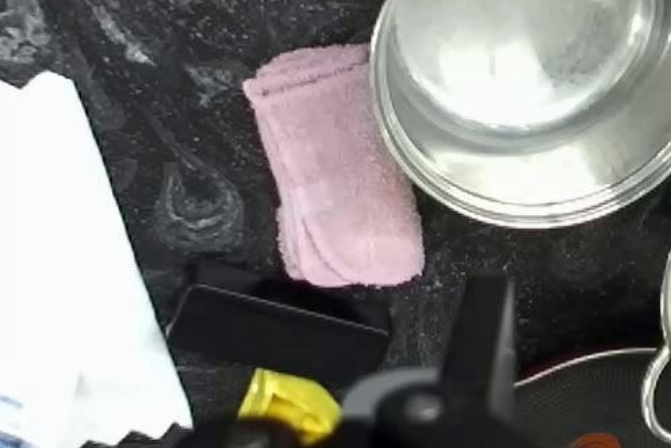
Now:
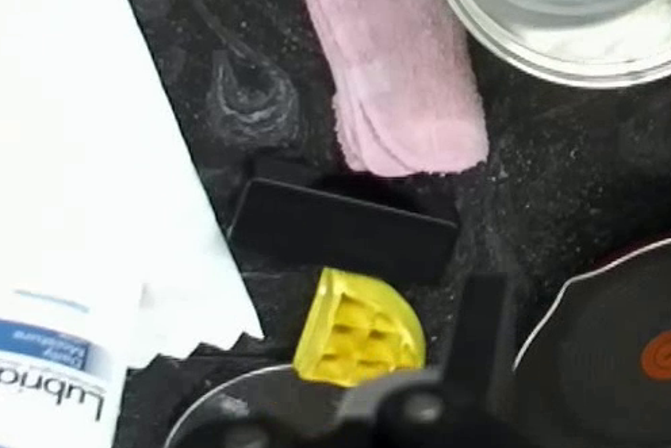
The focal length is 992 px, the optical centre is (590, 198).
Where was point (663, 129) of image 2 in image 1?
[593, 248]
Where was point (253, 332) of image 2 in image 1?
[184, 422]
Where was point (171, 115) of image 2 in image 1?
[119, 220]
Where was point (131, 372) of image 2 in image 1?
out of view
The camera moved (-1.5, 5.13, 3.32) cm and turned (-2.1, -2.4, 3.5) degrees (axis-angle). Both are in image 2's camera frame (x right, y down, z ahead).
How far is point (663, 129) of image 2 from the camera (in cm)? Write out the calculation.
Same point in image 1: (593, 248)
Lens distortion: small
Corrected for the turn = (593, 248) rotated by (2.1, 2.4, -3.5) degrees = (636, 210)
Parallax in y = 210 - 129 = 81 px
Pixels from centre = 210 - 198 = 12 px
Depth = (focal length * move down - pixels from centre * move ahead) / parallax = (992 * 5.13 - 12 * 3.32) / 81 = (5088.96 - 39.84) / 81 = 5049.12 / 81 = 62.3 cm
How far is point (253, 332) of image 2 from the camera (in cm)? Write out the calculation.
Same point in image 1: (184, 422)
Lens distortion: small
Corrected for the turn = (184, 422) rotated by (2.1, 2.4, -3.5) degrees = (248, 403)
Parallax in y = 403 - 332 = 71 px
Pixels from centre = 403 - 198 = 205 px
Depth = (focal length * move down - pixels from centre * move ahead) / parallax = (992 * 5.13 - 205 * 3.32) / 71 = (5088.96 - 680.6) / 71 = 4408.36 / 71 = 62.1 cm
